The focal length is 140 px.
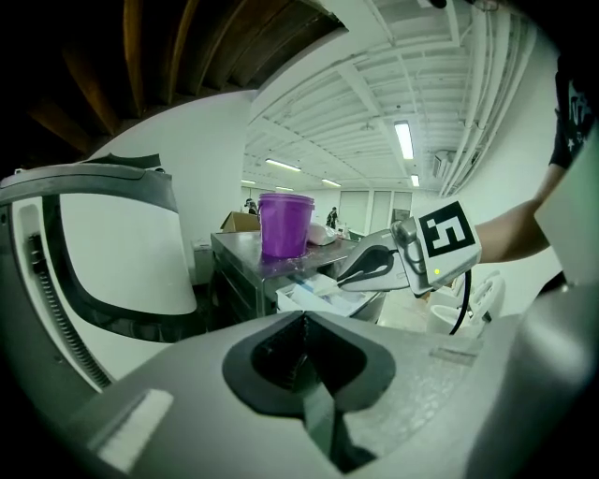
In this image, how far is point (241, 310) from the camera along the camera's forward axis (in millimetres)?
357

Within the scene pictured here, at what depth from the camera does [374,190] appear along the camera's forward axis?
15.928 feet

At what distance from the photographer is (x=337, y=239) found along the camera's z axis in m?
0.73

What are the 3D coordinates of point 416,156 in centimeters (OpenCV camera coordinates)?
(256.5, -187.5, 234.9)

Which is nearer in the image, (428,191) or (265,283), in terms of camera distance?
(265,283)

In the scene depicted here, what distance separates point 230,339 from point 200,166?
1.66 metres

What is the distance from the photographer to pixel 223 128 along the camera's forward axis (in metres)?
1.18

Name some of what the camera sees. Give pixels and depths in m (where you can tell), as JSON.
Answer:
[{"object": "bucket", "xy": [285, 225], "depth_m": 0.357}, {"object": "drawer", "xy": [314, 293]}]

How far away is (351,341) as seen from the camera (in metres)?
0.06

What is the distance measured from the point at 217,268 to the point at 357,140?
3.28 meters

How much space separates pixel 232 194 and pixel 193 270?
3.250 feet

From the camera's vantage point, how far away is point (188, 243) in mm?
1252

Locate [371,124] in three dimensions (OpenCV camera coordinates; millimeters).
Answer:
(978, -1616, 1518)

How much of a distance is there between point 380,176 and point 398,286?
207.67 inches

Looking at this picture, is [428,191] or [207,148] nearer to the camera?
[207,148]

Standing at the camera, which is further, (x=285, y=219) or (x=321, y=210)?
(x=321, y=210)

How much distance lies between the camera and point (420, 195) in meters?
4.05

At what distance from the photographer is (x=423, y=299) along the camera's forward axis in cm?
195.6
